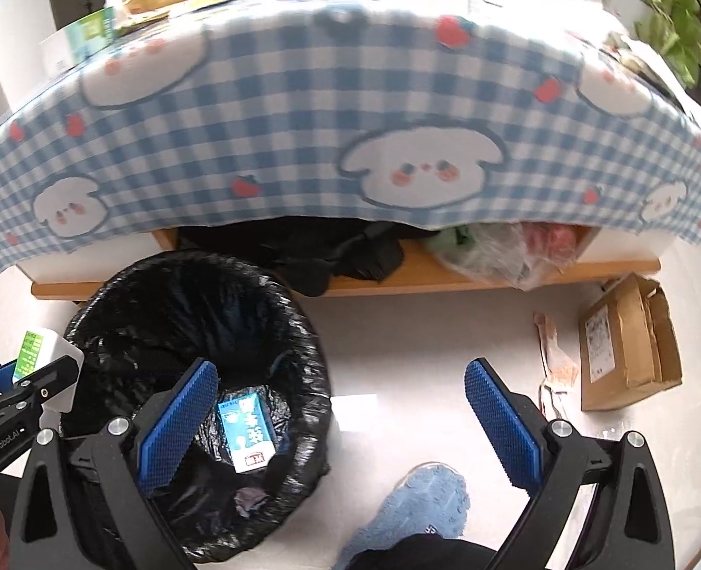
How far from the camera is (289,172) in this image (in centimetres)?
21.3

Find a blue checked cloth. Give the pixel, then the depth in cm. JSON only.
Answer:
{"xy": [286, 116], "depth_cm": 17.2}

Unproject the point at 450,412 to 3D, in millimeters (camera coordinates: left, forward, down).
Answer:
(-158, 441, 203)

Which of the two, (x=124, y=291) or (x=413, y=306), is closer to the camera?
(x=124, y=291)

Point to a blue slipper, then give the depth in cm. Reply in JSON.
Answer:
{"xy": [416, 511], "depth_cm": 33.6}

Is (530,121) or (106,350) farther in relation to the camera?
(106,350)

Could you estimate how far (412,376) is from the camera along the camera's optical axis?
47.2 centimetres

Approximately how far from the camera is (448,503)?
1.130ft

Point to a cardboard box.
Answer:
(626, 346)

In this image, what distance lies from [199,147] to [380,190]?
13.9 cm

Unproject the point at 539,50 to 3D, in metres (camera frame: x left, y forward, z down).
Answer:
(-0.121, 0.123, -0.146)

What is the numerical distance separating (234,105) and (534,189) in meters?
0.25

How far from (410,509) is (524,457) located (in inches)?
15.21

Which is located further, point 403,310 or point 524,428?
point 403,310

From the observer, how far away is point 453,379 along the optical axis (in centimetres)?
46.8

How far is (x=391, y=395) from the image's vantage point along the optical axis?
1.496 feet

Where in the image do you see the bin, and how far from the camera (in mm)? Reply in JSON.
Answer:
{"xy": [296, 321], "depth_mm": 237}

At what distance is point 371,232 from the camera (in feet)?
1.15

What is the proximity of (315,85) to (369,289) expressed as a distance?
25.5 cm

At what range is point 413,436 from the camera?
42.4 cm

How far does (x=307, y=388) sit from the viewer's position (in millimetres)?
209
